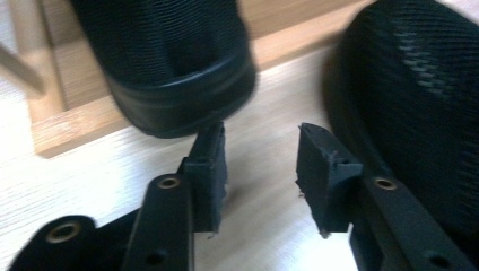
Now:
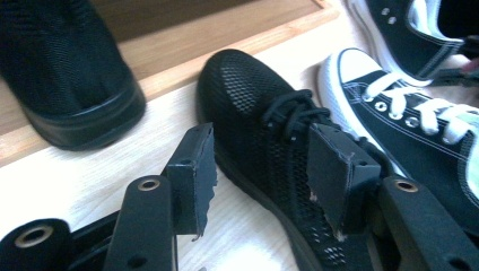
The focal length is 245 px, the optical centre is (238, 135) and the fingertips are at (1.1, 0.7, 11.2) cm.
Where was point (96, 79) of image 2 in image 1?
[202, 29]
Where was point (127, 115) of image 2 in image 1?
[235, 92]
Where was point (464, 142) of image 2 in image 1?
out of view
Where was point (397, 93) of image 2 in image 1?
out of view
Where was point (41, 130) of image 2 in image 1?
[121, 104]
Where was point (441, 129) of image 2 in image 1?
out of view
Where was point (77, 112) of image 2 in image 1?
[169, 81]
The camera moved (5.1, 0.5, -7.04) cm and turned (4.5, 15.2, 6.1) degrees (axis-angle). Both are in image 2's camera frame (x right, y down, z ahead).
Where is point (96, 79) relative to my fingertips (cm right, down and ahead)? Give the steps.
Same point in image 1: (202, 29)
Lens distortion: small
With the camera's turn undone = (202, 29) rotated by (-4.5, -15.2, -6.1) degrees = (122, 52)
Parallax in y = 52 - 79 = -27 px
Pixels from centre = 52 - 135 = -83 px
Depth = (focal length × move down - pixels from centre × move ahead) / parallax = (245 × 0.5 - (-83) × (-7.04)) / (-27) = (122.5 - 584.32) / (-27) = -461.82 / (-27) = 17.1 cm
Right of the camera = (x - centre x) × depth / focal length = (96 - 238) × 17.1 / 245 = -9.9 cm
Down from the camera = (y - centre y) × depth / focal length = (79 - 135) × 17.1 / 245 = -3.9 cm
Offset = (right, down, depth) - fingertips = (-9.9, -3.9, 17.1) - (1.1, 0.7, 11.2) = (-11.0, -4.6, 5.9) cm
Between the fingers? no
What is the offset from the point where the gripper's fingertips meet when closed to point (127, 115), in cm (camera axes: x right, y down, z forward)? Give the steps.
Same point in image 1: (235, 92)
Lens distortion: small
With the camera's turn undone = (235, 92) rotated by (-4.5, -15.2, -6.1) degrees = (165, 114)
Parallax in x = 165 - 127 = 38 px
Pixels from centre = 165 - 238 = -73 px
Depth = (focal length × move right - pixels from centre × move ahead) / parallax = (245 × 5.1 - (-73) × (-7.04)) / 38 = (1249.5 - 513.92) / 38 = 735.58 / 38 = 19.4 cm
Right of the camera = (x - centre x) × depth / focal length = (127 - 238) × 19.4 / 245 = -8.8 cm
Down from the camera = (y - centre y) × depth / focal length = (115 - 135) × 19.4 / 245 = -1.6 cm
Offset = (right, down, depth) - fingertips = (-8.8, -1.6, 19.4) - (1.1, 0.7, 11.2) = (-9.9, -2.3, 8.2) cm
Between the fingers? no
